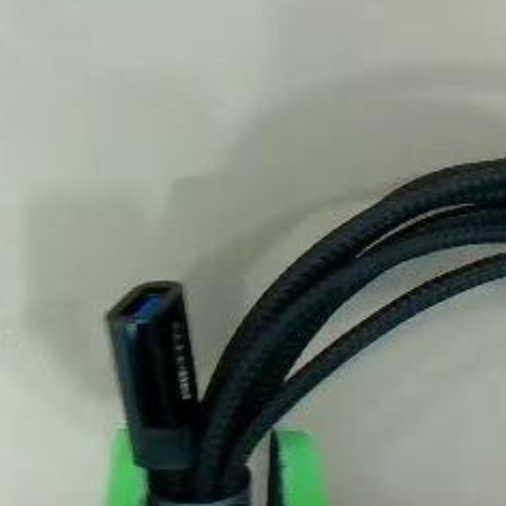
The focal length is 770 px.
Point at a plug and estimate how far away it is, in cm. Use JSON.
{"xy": [151, 350], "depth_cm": 11.8}
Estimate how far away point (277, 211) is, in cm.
15.1
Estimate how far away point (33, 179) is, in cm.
15.0
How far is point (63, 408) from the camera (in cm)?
16.8
